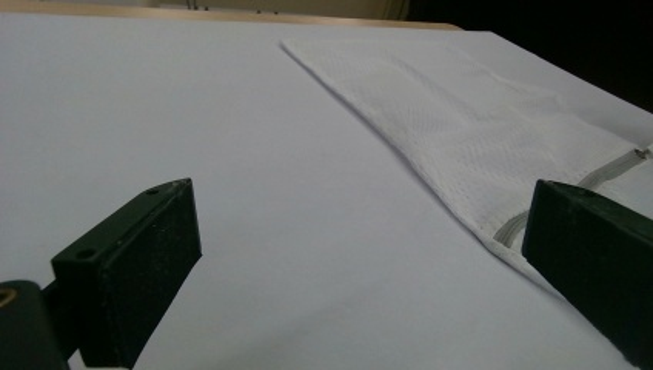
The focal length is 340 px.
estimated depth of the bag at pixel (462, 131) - 32 cm
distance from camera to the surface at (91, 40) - 31 cm
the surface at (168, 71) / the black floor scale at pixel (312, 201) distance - can't see any black floor scale
